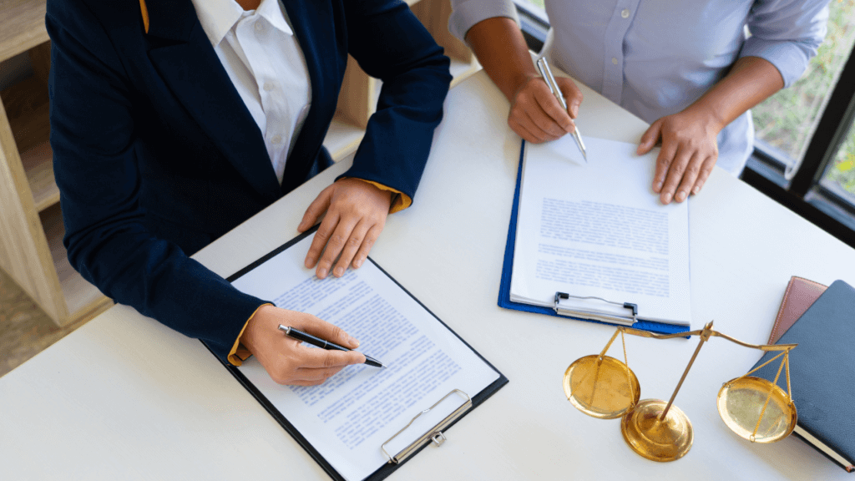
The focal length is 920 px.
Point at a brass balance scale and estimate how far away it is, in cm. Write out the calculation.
Position in the image: (667, 419)
Opposite edges: (564, 392), (795, 407)
Apparent span = √((795 − 564)² + (407 − 392)²) = 231 px
Real span ≈ 23.9 cm
Depth = focal length × real span ÷ apparent span = 920 × 23.9 ÷ 231 = 95.2 cm
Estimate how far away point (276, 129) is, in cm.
126.4
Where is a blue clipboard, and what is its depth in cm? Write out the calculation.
Position in the image: (548, 310)
Opposite edges: (507, 240), (676, 332)
Apparent span = √((676 − 507)² + (332 − 240)²) = 192 px
Real span ≈ 22.7 cm
Depth = focal length × real span ÷ apparent span = 920 × 22.7 ÷ 192 = 108.8 cm
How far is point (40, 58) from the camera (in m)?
1.662
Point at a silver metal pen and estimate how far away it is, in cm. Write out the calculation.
Position in the image: (561, 99)
Opposite edges: (539, 58), (586, 162)
Apparent span = √((586 − 539)² + (162 − 58)²) = 114 px
Real span ≈ 15.6 cm
Depth = focal length × real span ÷ apparent span = 920 × 15.6 ÷ 114 = 125.9 cm
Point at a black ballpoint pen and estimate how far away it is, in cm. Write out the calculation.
Position in the image: (322, 343)
Opposite edges: (279, 327), (385, 366)
Apparent span = √((385 − 279)² + (366 − 327)²) = 113 px
Real span ≈ 12.1 cm
Depth = focal length × real span ÷ apparent span = 920 × 12.1 ÷ 113 = 98.5 cm
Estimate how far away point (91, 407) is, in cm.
98.4
